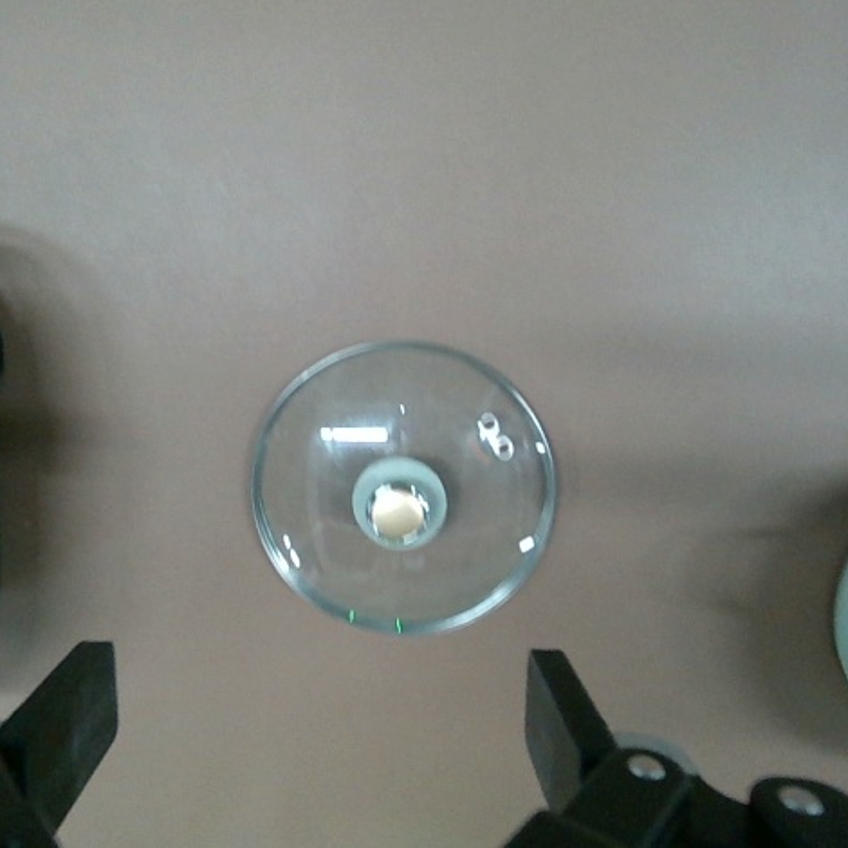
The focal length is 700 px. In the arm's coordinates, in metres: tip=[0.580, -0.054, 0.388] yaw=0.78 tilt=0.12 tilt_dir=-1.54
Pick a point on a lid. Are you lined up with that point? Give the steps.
Lid: at (406, 486)
Going straight down, the gripper lands at: (394, 415)
Offset right in the image ≈ 0.010 m
Offset up in the image ≈ -0.048 m
Image right, in the arm's axes = (cos(yaw), sin(yaw)) = (cos(0.78), sin(0.78)) = (0.711, 0.703)
Image up, in the arm's axes = (-sin(yaw), cos(yaw)) = (-0.703, 0.711)
Move = offset right × image right + offset up × image up = 0.010 × (0.711, 0.703) + (-0.048) × (-0.703, 0.711) = (0.041, -0.027) m
Target = tip + move = (0.580, -0.054) + (0.041, -0.027) = (0.621, -0.081) m
Distance to move = √(0.041² + (-0.027)²) = 0.049 m
Lined up (within 0.02 m)? 0.049 ≥ 0.02, so no
